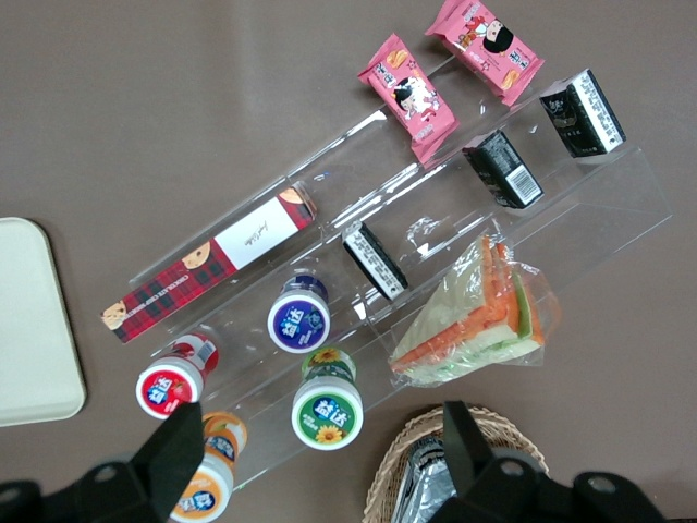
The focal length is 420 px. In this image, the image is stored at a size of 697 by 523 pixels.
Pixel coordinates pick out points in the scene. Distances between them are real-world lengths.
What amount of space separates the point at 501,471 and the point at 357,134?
45.6 cm

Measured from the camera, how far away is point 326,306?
378 millimetres

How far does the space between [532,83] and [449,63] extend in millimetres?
103

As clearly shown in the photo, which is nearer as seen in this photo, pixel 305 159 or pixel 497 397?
pixel 305 159

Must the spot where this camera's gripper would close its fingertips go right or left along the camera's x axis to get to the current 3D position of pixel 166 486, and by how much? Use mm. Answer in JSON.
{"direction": "left", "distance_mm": 41}

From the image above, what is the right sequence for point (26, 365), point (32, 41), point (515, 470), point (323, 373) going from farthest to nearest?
point (26, 365)
point (32, 41)
point (323, 373)
point (515, 470)

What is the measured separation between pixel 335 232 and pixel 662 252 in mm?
430

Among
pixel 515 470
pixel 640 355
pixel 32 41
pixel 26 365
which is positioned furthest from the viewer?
pixel 640 355

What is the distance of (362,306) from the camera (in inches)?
21.29

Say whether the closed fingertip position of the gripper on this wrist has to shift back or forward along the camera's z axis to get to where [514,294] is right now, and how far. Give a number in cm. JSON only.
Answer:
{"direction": "forward", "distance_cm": 15.9}

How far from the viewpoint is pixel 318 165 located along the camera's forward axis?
0.508 m

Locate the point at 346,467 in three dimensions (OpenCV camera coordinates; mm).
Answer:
(-9, 291, 590)

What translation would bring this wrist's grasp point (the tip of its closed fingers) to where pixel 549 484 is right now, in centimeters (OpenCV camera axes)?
(5.6, -0.1, -5.7)

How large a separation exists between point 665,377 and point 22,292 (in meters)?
0.863

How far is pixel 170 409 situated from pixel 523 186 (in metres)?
0.377

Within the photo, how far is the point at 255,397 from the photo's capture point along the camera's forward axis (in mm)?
560

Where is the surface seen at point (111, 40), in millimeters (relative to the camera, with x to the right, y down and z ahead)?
(-275, -252, 473)

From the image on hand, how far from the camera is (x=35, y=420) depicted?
550mm

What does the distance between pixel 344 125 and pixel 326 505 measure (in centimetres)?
52.3

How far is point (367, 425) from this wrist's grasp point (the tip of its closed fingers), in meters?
0.459

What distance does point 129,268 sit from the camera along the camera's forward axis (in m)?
0.522

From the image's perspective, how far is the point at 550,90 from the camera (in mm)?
401

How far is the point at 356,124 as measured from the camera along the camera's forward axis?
501 millimetres

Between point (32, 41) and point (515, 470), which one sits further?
point (32, 41)

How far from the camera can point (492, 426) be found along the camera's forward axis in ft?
1.704

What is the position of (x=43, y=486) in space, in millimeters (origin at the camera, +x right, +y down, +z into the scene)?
(-427, 309, 573)

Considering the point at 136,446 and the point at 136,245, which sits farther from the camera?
the point at 136,446
